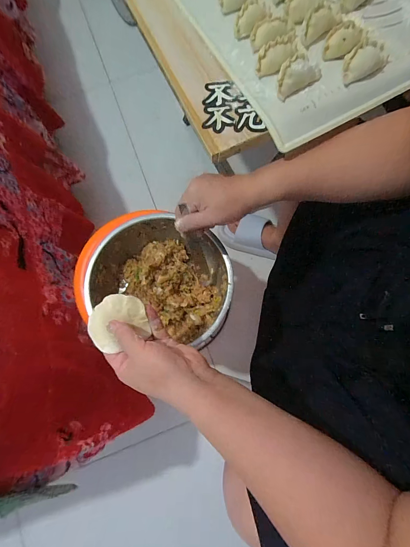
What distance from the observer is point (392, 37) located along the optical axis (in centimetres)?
31.3

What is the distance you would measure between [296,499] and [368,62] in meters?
0.455

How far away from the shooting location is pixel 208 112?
312 mm

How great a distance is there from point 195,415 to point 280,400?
251mm

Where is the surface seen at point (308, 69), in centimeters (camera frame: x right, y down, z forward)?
(12.1, -23.3, 29.9)

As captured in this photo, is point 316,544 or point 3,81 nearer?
point 316,544

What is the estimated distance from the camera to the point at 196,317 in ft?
1.460

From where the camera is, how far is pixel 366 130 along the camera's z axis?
296 millimetres

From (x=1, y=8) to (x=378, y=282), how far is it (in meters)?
1.269

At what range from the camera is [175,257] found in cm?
47.6

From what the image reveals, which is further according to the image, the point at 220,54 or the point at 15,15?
the point at 15,15

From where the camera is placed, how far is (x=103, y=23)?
0.982 metres

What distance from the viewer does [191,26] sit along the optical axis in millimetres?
340

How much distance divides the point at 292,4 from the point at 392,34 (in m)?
0.128

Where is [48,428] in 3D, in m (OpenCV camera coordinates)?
(-0.238, 0.240, 0.415)

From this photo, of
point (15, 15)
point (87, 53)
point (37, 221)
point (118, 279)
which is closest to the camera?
point (118, 279)

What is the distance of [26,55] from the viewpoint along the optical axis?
88.7 centimetres

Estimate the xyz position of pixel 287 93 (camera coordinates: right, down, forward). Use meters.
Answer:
(0.098, -0.208, 0.303)

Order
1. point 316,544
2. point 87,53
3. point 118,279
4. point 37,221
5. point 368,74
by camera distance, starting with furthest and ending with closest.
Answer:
point 87,53, point 37,221, point 118,279, point 368,74, point 316,544

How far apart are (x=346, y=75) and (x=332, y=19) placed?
78mm

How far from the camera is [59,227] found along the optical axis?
636 millimetres

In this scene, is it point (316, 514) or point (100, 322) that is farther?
point (100, 322)

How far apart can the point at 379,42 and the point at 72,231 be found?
0.671 m
